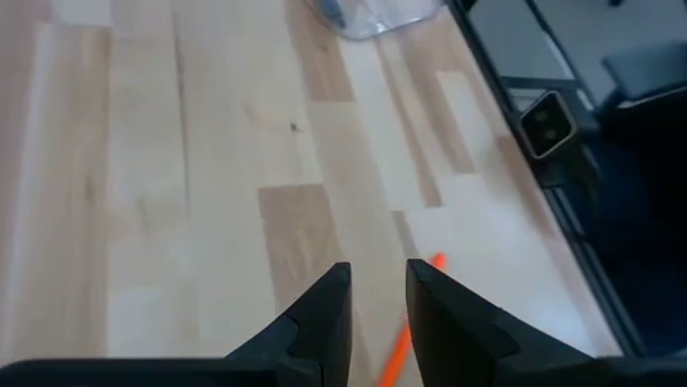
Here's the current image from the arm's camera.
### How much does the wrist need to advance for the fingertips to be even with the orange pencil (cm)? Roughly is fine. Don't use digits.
Nine centimetres.

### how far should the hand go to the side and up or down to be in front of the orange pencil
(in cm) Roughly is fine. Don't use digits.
Right by two centimetres, then down by twelve centimetres.

